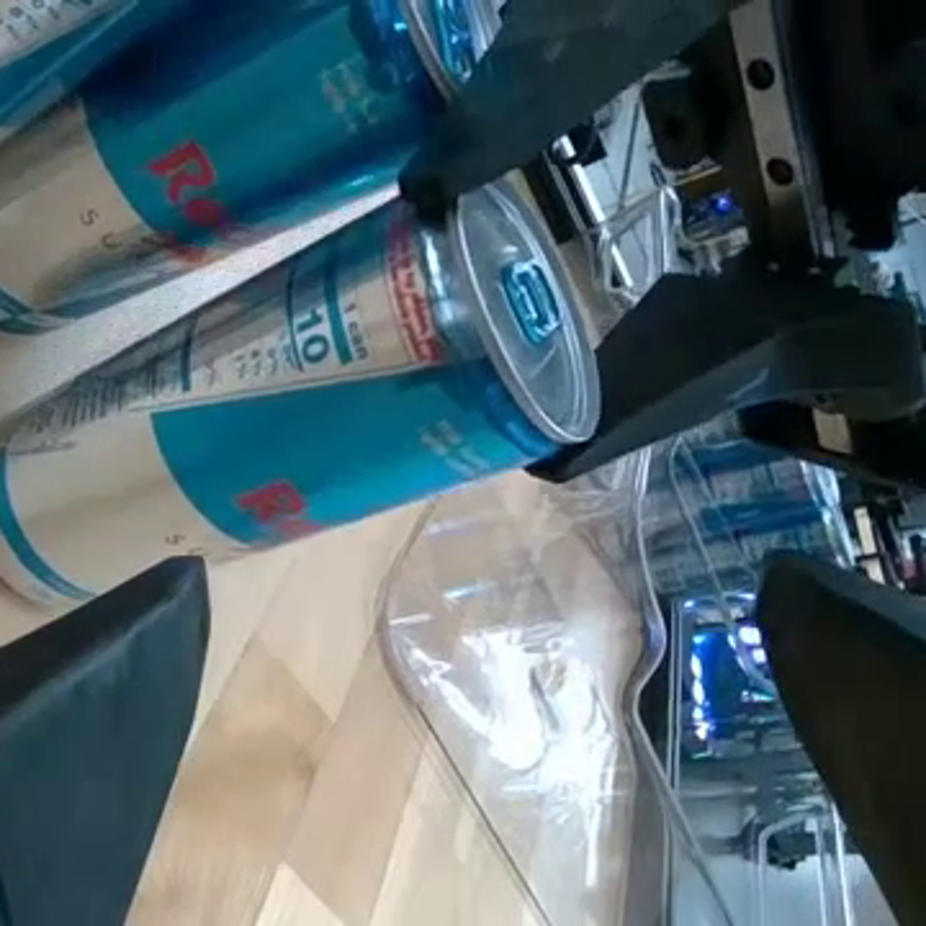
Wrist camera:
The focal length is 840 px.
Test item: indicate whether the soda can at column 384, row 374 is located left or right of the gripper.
Left.
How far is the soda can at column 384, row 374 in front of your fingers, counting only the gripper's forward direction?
3.6 cm.
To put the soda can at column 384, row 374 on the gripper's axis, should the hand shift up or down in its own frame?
Up.
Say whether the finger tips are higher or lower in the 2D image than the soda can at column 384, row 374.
Lower.
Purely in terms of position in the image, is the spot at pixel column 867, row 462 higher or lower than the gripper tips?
Higher.
